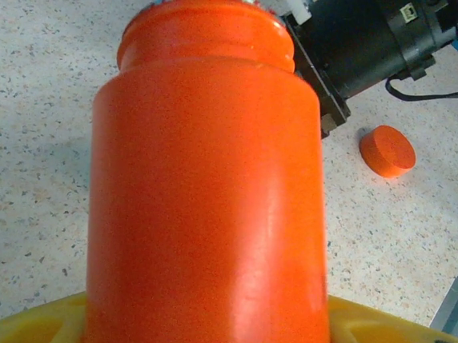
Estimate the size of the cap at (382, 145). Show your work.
True size ≈ 5.0 cm
Edge pixels: (372, 129), (402, 174)
Size in the image = √((402 - 372)² + (174 - 129)²) = 54 px
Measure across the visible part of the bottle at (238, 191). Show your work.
True size ≈ 4.6 cm
Edge pixels: (90, 191), (323, 191)
Size in the image = 323 - 90 = 233 px
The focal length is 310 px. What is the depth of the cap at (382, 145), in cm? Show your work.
Distance = focal length × true size / size in the image = 310 × 5.0 / 54 = 28.7 cm
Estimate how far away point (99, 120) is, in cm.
6.0
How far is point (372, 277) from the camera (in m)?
0.24
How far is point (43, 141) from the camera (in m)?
0.20
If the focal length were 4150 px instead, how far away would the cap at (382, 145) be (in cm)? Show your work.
Distance = focal length × true size / size in the image = 4150 × 5.0 / 54 = 384.3 cm
